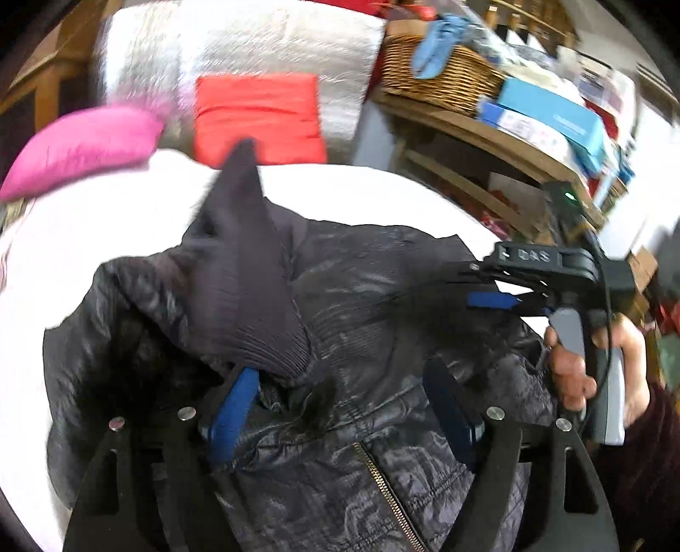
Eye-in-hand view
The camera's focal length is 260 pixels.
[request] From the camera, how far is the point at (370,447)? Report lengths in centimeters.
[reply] 16.1 centimeters
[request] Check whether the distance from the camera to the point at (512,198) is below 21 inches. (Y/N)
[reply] N
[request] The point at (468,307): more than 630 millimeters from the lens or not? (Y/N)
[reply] N
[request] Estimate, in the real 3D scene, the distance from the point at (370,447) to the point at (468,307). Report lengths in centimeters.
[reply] 19.0 centimeters
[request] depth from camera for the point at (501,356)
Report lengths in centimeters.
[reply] 24.2 centimeters
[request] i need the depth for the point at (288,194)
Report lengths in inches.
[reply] 18.2 inches
